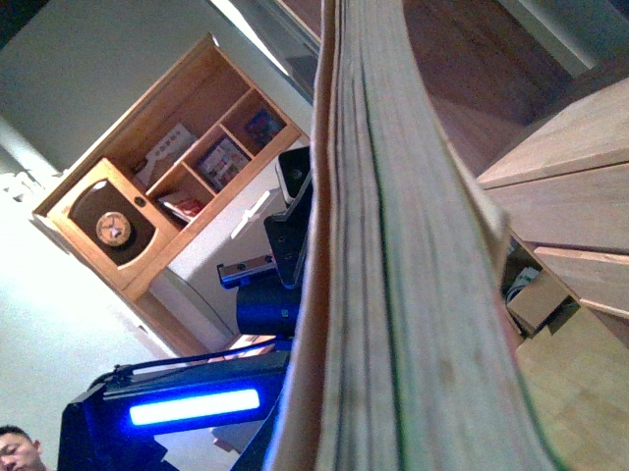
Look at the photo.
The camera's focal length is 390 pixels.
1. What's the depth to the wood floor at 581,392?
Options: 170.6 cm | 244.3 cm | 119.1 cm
119.1 cm
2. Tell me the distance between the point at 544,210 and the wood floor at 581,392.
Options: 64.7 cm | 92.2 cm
92.2 cm
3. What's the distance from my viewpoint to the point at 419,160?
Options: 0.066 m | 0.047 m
0.066 m
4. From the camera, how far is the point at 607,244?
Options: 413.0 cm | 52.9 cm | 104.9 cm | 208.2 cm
52.9 cm
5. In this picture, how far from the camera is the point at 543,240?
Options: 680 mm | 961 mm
680 mm
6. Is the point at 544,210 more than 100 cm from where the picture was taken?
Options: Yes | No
No
